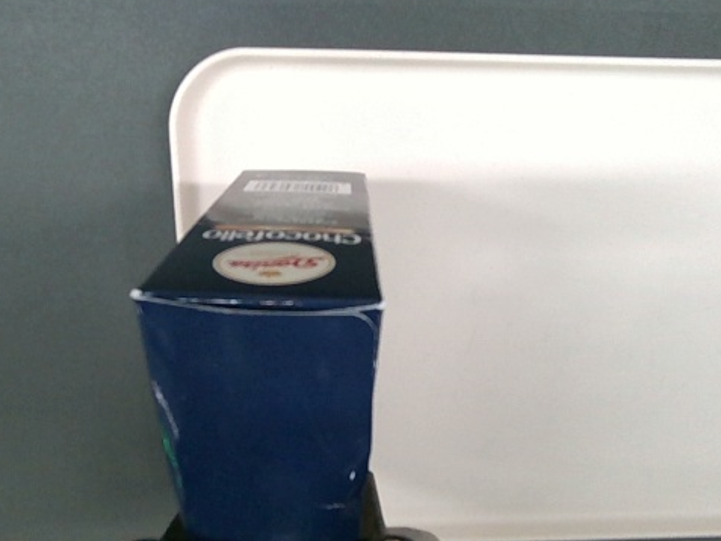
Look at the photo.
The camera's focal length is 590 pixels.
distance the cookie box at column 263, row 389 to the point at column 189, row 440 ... 0.7 inches
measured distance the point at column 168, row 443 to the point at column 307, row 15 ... 6.7 inches
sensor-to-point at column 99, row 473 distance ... 10.5 inches
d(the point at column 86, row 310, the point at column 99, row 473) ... 3.3 inches
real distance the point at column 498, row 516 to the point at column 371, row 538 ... 8.2 inches
